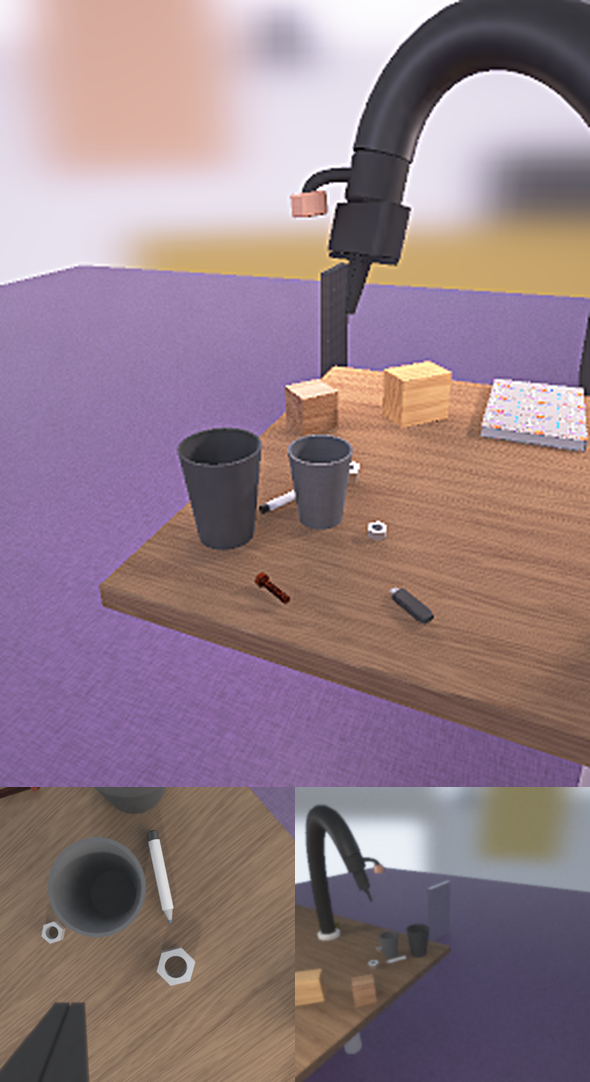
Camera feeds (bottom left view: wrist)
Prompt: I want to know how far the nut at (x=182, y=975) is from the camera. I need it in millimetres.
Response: 313 mm

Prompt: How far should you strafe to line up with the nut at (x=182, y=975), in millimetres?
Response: 63 mm right

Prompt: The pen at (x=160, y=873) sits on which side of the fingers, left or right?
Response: Right

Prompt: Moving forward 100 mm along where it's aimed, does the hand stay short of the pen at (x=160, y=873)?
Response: Yes

